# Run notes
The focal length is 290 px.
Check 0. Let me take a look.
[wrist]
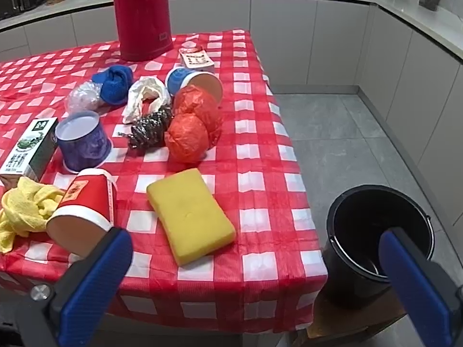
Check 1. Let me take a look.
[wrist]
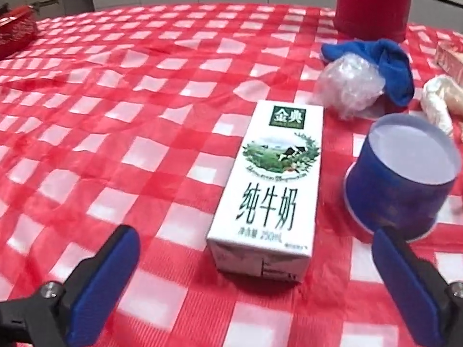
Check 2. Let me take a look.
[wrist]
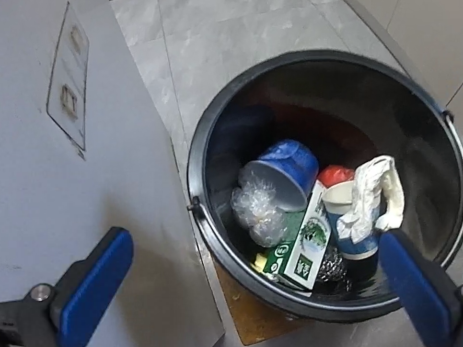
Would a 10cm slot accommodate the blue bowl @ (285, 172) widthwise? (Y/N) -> Y
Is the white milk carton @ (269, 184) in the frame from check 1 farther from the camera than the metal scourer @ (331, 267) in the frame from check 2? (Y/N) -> N
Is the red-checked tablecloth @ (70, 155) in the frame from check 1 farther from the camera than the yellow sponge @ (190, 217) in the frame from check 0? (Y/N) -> N
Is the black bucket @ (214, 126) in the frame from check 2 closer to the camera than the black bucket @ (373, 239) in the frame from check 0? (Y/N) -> Y
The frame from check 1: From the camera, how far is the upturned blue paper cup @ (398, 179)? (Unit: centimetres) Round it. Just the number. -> 15
